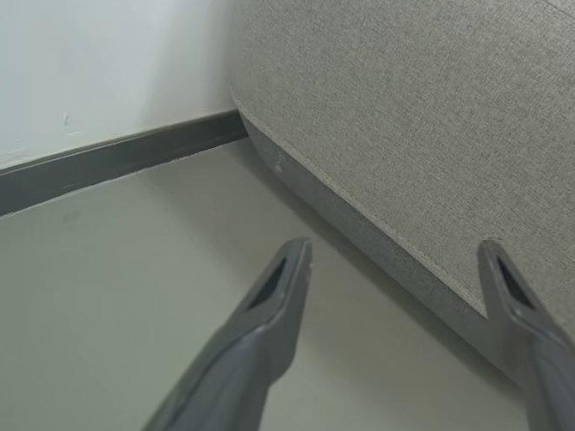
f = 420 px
camera depth of point [73, 11] - 39cm
distance between point [418, 83] and point [376, 50] - 4cm
estimated depth of point [156, 79] - 48cm
